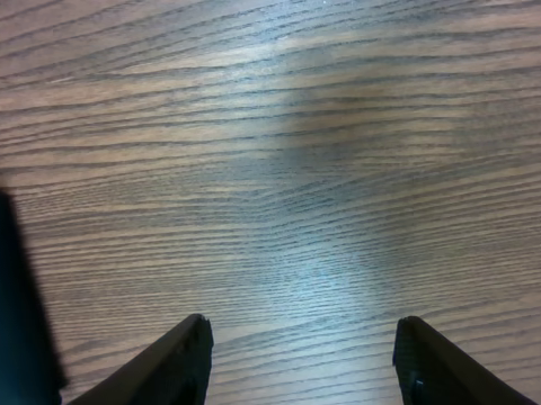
Input: sideways + vertical offset from gripper axis to the dark fabric seen at (x=1, y=361)
A rough figure will do.
Output: 19 cm to the left, 11 cm down
Input: Would a 5 cm advance of the TCP along its approach vector fall short of the dark fabric seen at (x=1, y=361)?
Output: Yes
